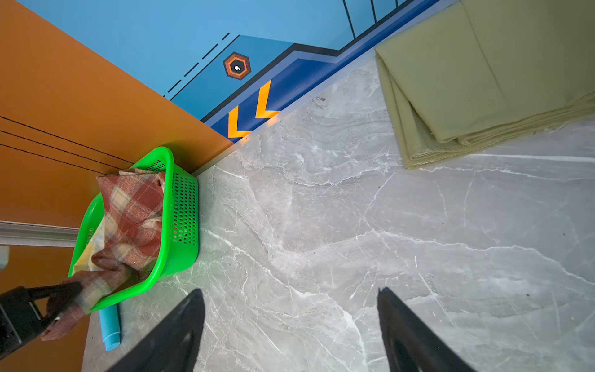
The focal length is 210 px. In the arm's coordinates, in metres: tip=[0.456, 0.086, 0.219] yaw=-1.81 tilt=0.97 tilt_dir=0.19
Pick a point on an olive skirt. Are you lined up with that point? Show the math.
Olive skirt: pixel (466, 81)
Spot straight below the gripper: (374, 279)
Gap right in the picture ≈ 0.140 m
Gap up in the picture ≈ 0.204 m
Picture right, in the arm's axes = (cos(yaw), sin(yaw)) = (cos(-1.81), sin(-1.81)) = (-0.237, -0.972)
Picture up, in the arm's axes = (-sin(yaw), cos(yaw)) = (0.972, -0.237)
Move = gap right × picture right + gap up × picture up = 0.140 × (-0.237, -0.972) + 0.204 × (0.972, -0.237) = (0.165, -0.184) m
Goal = tip + move = (0.456, 0.086) + (0.165, -0.184) = (0.621, -0.098) m
Distance to move = √(0.165² + (-0.184)²) = 0.247 m
Lined up (within 0.02 m)? 0.247 ≥ 0.02, so no
